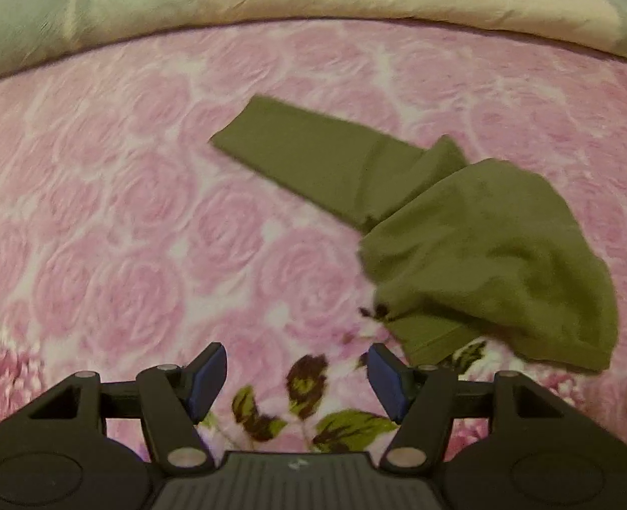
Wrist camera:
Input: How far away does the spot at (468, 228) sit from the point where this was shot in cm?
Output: about 34.2 centimetres
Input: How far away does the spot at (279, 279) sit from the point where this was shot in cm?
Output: about 38.0 centimetres
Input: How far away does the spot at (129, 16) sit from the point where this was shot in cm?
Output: about 48.8 centimetres
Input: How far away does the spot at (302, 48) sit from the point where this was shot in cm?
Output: about 51.0 centimetres
